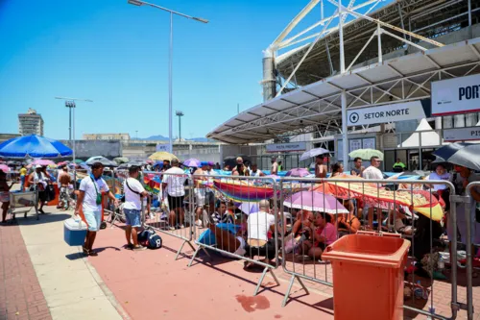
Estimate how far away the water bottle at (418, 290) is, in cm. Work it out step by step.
Endpoints: (417, 280), (420, 298)
Physical span: about 23.6 cm
Span in the image = sqrt((420 - 417)^2 + (298 - 280)^2) = 18 px
Focal length: about 300 px
Distance = focal length * physical span / span in the image = 300 * 23.6 / 18 = 393.3 cm
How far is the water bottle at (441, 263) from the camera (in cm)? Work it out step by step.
Endpoints: (440, 255), (440, 270)
Physical span: about 22.1 cm
Span in the image = 270 - 255 = 15 px
Distance = focal length * physical span / span in the image = 300 * 22.1 / 15 = 442.0 cm
